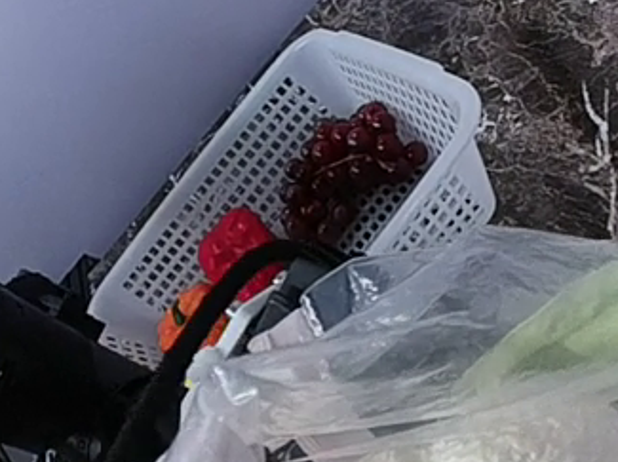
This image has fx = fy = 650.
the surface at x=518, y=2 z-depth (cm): 54.6
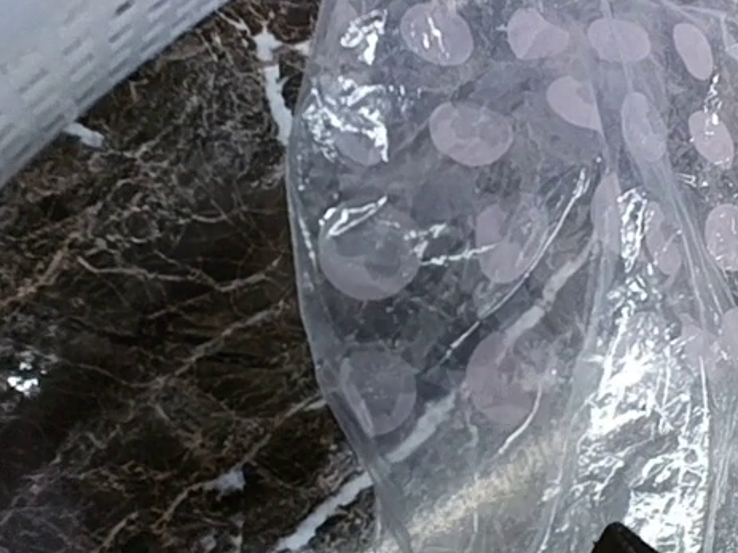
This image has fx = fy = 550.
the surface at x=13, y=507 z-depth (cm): 12.0
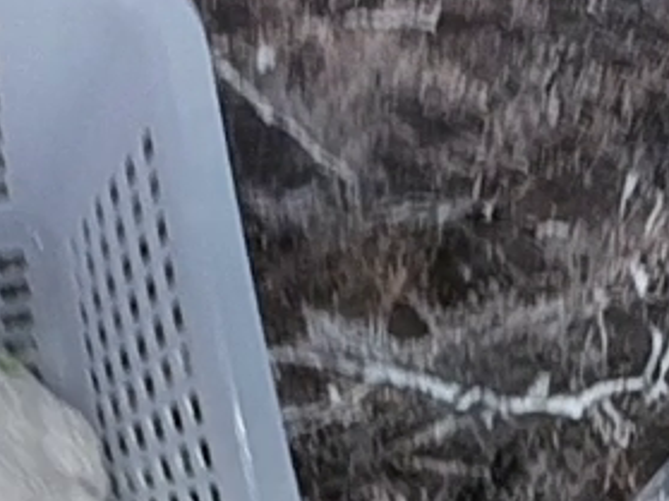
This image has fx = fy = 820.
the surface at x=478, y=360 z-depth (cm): 30.5
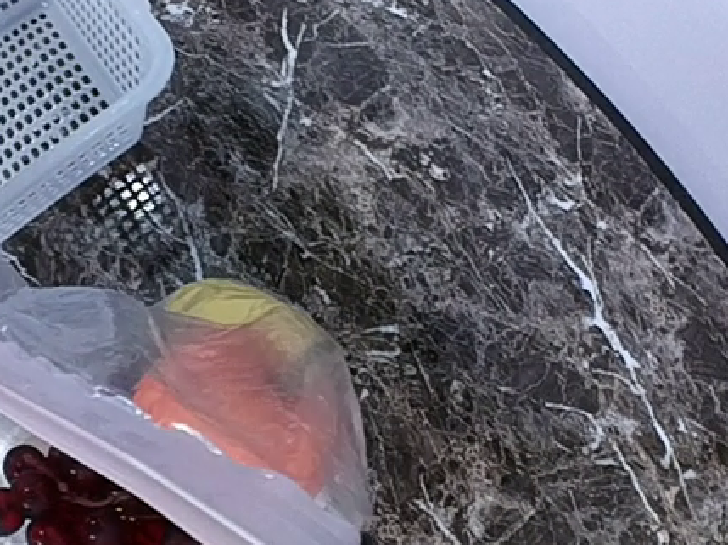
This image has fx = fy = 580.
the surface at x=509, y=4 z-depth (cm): 51.4
